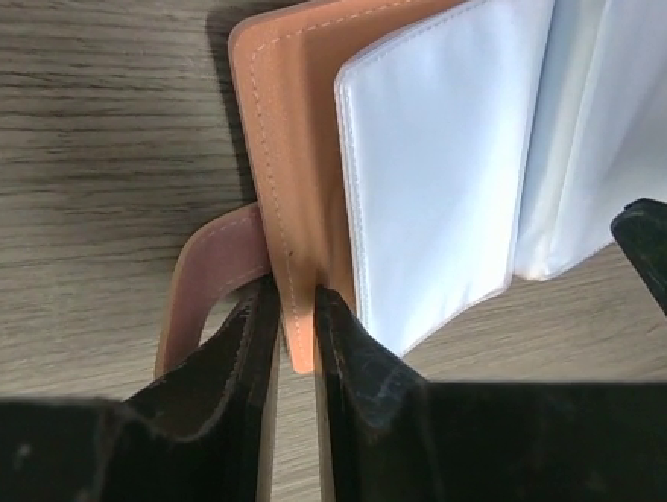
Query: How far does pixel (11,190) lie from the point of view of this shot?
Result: Pixel (11,190) sits 0.10m from the camera.
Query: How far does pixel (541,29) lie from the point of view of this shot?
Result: Pixel (541,29) sits 0.13m from the camera.
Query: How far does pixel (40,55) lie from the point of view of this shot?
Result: Pixel (40,55) sits 0.09m from the camera.
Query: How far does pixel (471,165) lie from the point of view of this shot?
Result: Pixel (471,165) sits 0.14m from the camera.
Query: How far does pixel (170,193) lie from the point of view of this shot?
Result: Pixel (170,193) sits 0.12m from the camera.
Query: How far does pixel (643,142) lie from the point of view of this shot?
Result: Pixel (643,142) sits 0.17m from the camera.
